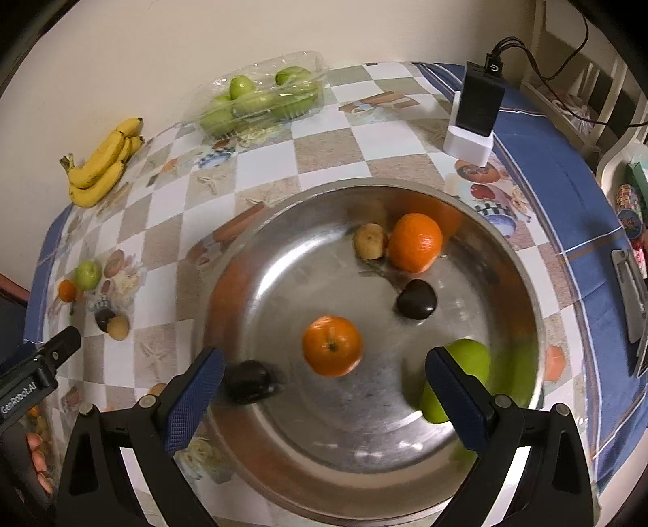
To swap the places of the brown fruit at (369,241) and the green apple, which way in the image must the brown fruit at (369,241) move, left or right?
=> right
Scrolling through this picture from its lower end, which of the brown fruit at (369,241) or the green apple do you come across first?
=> the green apple
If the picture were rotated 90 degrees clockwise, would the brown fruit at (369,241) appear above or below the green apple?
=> above
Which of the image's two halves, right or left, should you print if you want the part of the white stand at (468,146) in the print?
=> right
